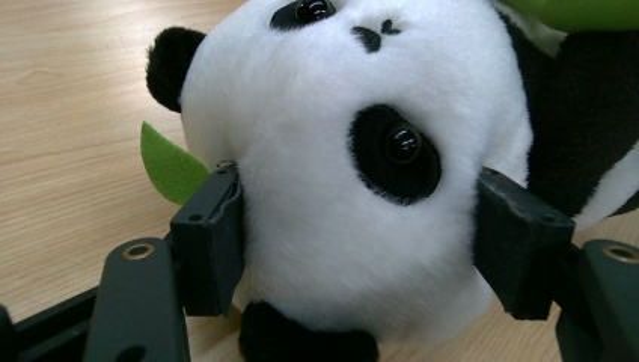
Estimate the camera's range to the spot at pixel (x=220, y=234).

Roughly 0.069 m from the viewpoint.

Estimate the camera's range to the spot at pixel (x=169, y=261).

Roughly 0.062 m from the viewpoint.

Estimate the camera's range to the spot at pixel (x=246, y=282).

Roughly 0.087 m from the viewpoint.

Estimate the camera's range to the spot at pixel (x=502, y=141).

Roughly 0.081 m from the viewpoint.

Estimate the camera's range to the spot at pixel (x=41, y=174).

Roughly 0.149 m from the viewpoint.

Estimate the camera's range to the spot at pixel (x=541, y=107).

Roughly 0.085 m from the viewpoint.

